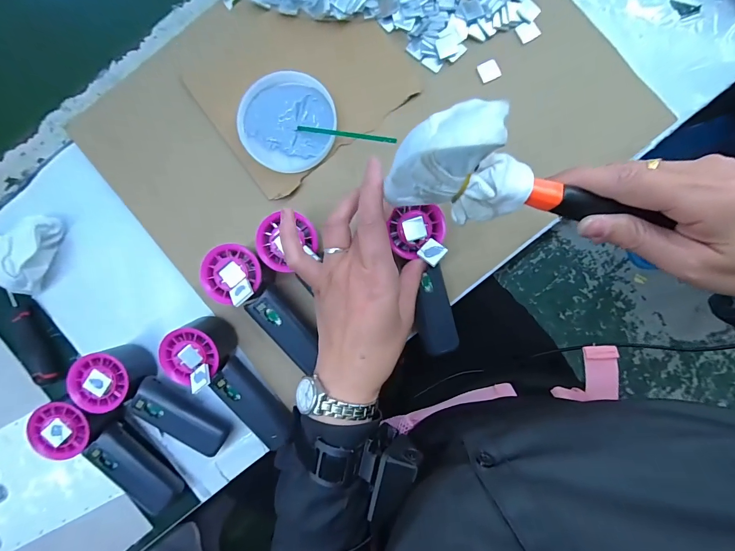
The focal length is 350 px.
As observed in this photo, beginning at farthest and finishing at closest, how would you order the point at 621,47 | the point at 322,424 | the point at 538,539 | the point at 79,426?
the point at 621,47
the point at 79,426
the point at 322,424
the point at 538,539

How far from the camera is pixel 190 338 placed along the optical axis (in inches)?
13.01

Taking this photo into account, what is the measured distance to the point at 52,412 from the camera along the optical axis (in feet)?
1.106

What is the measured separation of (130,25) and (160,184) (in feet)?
1.361

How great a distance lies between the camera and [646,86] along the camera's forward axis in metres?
0.367

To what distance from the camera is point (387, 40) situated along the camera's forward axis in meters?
0.374

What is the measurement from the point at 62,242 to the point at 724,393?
1.590 meters

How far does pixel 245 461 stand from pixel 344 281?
0.258 m

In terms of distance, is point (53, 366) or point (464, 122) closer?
point (464, 122)

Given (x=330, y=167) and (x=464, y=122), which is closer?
(x=464, y=122)

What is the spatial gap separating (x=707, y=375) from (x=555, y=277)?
51.9 centimetres

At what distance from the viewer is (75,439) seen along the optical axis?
33.6cm

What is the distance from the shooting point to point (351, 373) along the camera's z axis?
0.258 metres

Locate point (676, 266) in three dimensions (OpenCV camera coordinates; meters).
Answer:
(0.186, -0.005, 0.210)

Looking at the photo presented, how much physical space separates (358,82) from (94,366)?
0.389 meters

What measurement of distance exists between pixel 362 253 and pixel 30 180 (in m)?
0.415

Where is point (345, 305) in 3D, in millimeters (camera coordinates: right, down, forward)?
(-17, 22, 262)

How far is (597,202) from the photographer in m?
0.224

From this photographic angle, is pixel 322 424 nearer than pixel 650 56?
Yes

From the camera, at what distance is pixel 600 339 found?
107.2cm

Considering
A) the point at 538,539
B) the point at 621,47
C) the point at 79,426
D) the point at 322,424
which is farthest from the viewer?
the point at 621,47

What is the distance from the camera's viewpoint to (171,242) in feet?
1.293

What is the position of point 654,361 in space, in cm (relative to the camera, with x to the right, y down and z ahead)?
(87.7, 26.2, 106.4)
